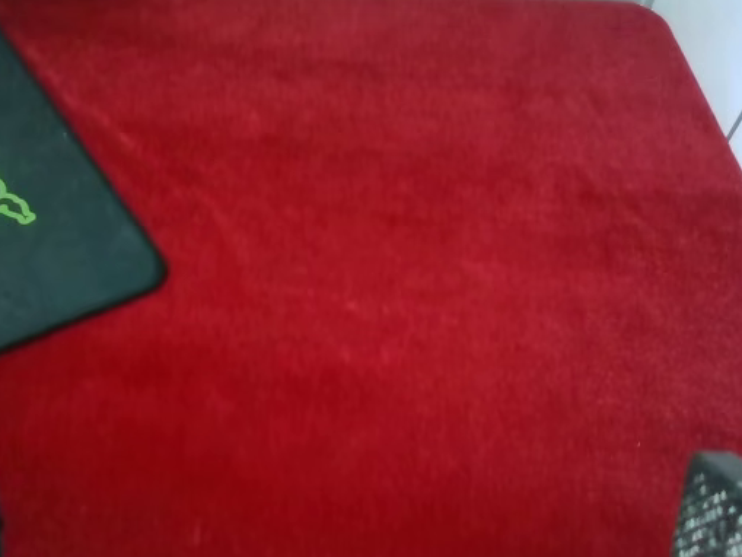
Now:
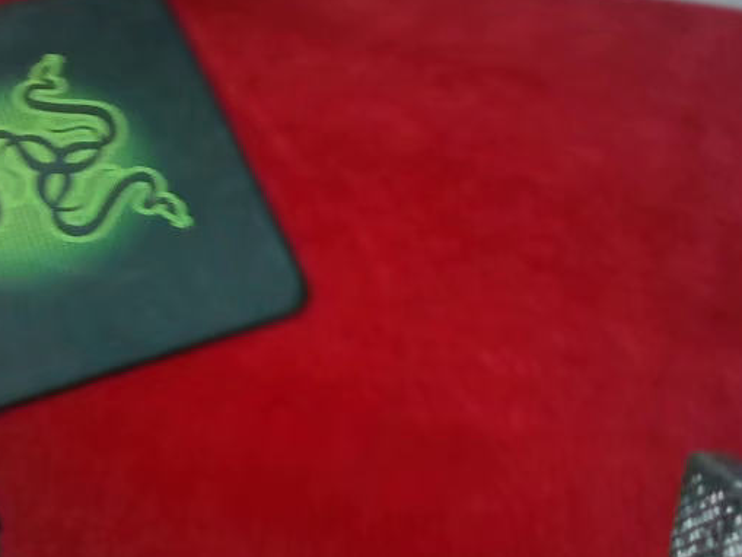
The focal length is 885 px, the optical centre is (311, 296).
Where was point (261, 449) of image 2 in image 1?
[130, 419]
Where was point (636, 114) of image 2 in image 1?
[465, 87]
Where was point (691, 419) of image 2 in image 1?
[556, 336]
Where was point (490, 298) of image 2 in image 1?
[349, 254]
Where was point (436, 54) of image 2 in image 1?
[271, 54]
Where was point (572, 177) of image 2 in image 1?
[413, 143]
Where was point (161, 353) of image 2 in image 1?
[13, 341]
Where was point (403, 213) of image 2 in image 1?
[255, 190]
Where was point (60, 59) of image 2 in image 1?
out of view
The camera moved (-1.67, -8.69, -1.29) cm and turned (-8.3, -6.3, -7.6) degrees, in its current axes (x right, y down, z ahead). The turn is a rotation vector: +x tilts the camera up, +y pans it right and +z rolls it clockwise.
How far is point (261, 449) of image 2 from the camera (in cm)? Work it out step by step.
In image 1: (130, 419)
Lens distortion: small
With the camera's turn undone = (130, 419) rotated by (8.3, 6.3, 7.6) degrees = (225, 271)
Parallax in y = 271 − 449 = -178 px
Pixels from centre = 271 − 296 = -25 px
Depth = (focal length × move down − pixels from centre × move ahead) ÷ parallax = (885 × (-8.69) − (-25) × (-1.29)) ÷ (-178) = (-7690.65 − 32.25) ÷ (-178) = -7722.9 ÷ (-178) = 43.4 cm
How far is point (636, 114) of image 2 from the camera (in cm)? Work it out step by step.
In image 1: (465, 87)
Lens distortion: small
With the camera's turn undone = (465, 87) rotated by (8.3, 6.3, 7.6) degrees = (615, -31)
Parallax in y = -31 − 114 = -145 px
Pixels from centre = -31 − 296 = -327 px
Depth = (focal length × move down − pixels from centre × move ahead) ÷ parallax = (885 × (-8.69) − (-327) × (-1.29)) ÷ (-145) = (-7690.65 − 421.83) ÷ (-145) = -8112.48 ÷ (-145) = 55.9 cm
